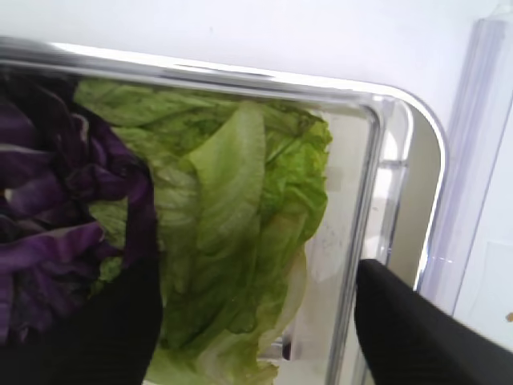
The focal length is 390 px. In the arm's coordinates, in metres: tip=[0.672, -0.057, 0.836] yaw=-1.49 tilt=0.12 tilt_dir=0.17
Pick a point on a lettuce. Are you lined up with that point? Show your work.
Lettuce: at (233, 241)
Spot straight below the gripper: (258, 256)
Offset right in the image ≈ -0.009 m
Offset up in the image ≈ 0.006 m
Image right, in the arm's axes = (cos(yaw), sin(yaw)) = (cos(-1.49), sin(-1.49)) = (0.081, -0.997)
Image up, in the arm's axes = (-sin(yaw), cos(yaw)) = (0.997, 0.081)
Move = offset right × image right + offset up × image up = -0.009 × (0.081, -0.997) + 0.006 × (0.997, 0.081) = (0.005, 0.009) m
Goal = tip + move = (0.672, -0.057) + (0.005, 0.009) = (0.677, -0.048) m
Length of the move = √(0.005² + 0.009²) = 0.010 m
Lined up (within 0.02 m)? 0.010 < 0.02, so yes
